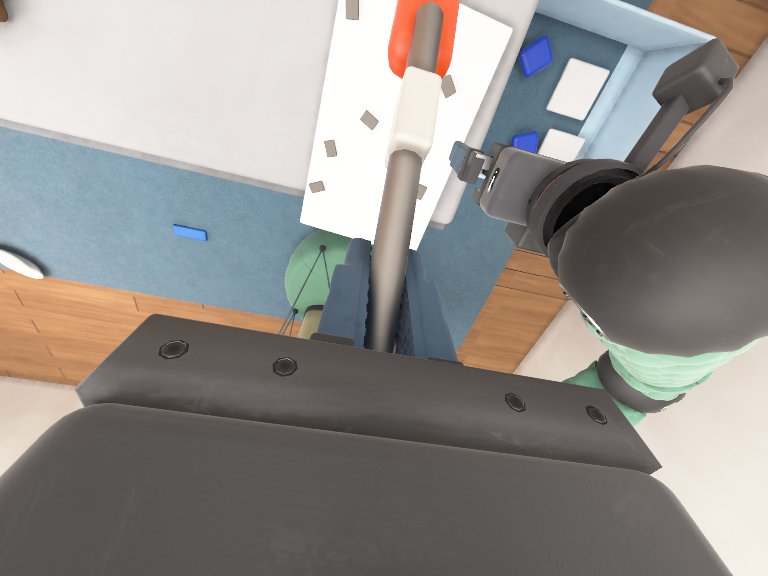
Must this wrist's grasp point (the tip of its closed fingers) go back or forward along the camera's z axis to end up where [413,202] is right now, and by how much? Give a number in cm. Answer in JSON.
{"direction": "back", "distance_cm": 2.4}

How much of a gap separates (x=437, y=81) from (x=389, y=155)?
3.9 cm

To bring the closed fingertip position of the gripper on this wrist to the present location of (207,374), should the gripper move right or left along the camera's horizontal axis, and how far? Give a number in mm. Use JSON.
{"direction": "left", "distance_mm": 31}

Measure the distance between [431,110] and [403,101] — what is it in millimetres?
13

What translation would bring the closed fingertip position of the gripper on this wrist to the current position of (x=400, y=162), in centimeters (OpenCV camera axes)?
(0.8, -4.1, -2.3)

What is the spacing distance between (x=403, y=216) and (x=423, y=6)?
0.12 metres

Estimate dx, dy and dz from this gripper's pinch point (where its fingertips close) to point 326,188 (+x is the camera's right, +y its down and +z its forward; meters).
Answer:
(-0.104, -0.167, 0.377)

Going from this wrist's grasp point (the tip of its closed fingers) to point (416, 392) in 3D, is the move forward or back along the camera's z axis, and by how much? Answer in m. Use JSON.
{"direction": "back", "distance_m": 0.091}

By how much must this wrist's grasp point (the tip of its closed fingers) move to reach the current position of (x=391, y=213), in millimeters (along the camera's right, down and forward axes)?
(4, -17, -29)

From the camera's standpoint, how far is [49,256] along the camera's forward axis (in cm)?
146.7

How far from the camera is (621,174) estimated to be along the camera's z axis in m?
0.18

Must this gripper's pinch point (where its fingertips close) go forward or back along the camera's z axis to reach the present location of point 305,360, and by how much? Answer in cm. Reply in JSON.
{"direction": "back", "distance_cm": 9.2}

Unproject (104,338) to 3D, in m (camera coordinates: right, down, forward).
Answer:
(-1.738, 0.314, 1.807)

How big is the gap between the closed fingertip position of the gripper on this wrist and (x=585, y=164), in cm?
14.0

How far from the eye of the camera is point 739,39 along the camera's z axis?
1.00 metres

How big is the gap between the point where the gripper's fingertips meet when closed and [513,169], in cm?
12.2

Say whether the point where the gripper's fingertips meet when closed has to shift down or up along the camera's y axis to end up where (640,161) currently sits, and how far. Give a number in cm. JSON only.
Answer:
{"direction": "up", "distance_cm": 6.0}

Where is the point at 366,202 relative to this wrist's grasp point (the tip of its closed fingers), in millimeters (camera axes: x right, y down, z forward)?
(-32, -146, 392)

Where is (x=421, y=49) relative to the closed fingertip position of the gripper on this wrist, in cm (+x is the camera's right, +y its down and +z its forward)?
(1.9, -10.3, -0.9)

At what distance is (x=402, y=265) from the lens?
0.12 metres
